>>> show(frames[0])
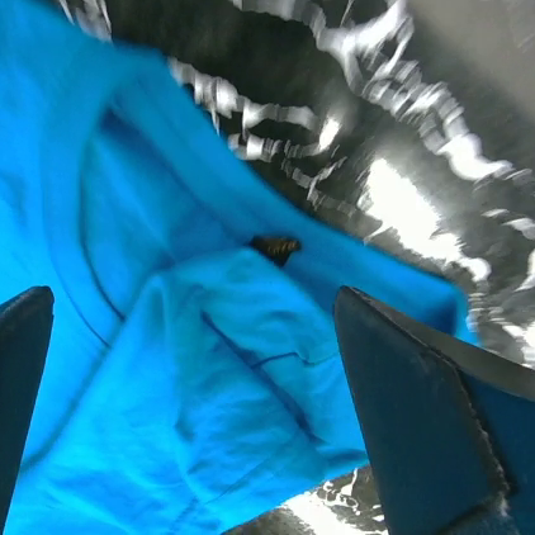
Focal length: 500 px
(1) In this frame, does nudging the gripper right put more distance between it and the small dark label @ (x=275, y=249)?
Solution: no
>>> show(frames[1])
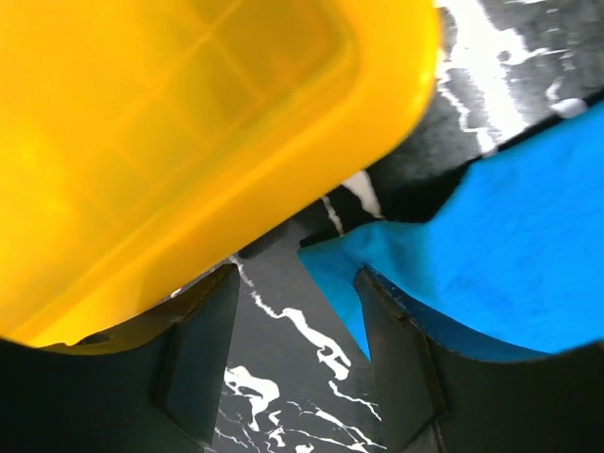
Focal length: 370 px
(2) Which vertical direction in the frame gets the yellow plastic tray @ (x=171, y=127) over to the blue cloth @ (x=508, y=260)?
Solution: down
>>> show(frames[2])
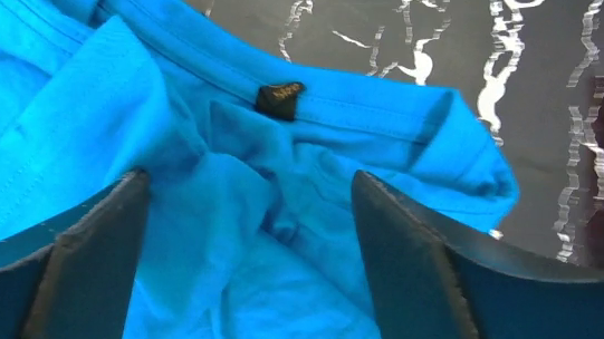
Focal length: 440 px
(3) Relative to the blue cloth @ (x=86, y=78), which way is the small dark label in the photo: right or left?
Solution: right
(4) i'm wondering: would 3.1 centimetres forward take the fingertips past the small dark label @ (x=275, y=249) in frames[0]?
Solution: no
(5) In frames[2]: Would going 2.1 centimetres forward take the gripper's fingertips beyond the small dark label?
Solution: no
